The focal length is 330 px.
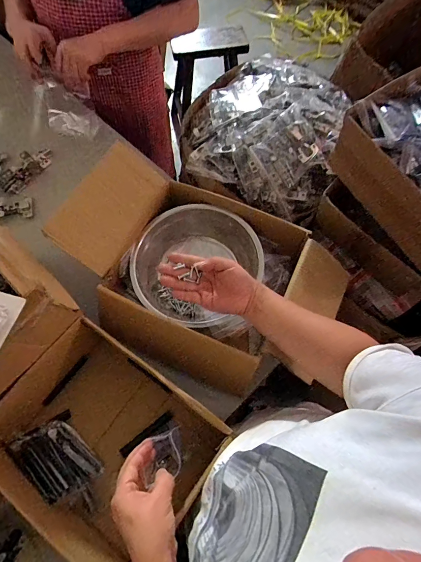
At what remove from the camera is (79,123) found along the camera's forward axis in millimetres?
882

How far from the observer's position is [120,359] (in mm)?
634

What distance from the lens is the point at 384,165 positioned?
0.580m

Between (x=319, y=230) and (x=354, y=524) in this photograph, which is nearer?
(x=354, y=524)

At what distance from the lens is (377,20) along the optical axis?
39.28 inches

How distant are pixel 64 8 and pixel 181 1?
285mm

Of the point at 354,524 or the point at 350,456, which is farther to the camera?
the point at 350,456

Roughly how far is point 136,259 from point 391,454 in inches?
20.24

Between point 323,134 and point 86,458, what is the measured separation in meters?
0.828

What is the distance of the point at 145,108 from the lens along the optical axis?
105.4 centimetres

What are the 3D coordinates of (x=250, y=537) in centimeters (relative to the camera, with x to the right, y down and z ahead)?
(3.5, 22.4, 29.1)

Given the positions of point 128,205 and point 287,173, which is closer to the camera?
point 128,205

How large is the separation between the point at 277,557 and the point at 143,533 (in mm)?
172

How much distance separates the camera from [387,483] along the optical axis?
24.1 cm

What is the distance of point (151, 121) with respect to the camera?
1.102 metres

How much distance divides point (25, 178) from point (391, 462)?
0.903m

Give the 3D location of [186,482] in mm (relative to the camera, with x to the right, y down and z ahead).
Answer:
(-40, 340, 564)

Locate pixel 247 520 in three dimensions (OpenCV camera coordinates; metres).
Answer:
(0.034, 0.220, 0.307)

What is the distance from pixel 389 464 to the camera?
0.251 m

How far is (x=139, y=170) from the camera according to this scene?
630 mm

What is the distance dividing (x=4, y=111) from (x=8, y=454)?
0.877 metres

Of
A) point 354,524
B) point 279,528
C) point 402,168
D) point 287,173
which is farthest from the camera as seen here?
point 287,173

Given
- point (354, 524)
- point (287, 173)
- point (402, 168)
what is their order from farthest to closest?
point (287, 173), point (402, 168), point (354, 524)
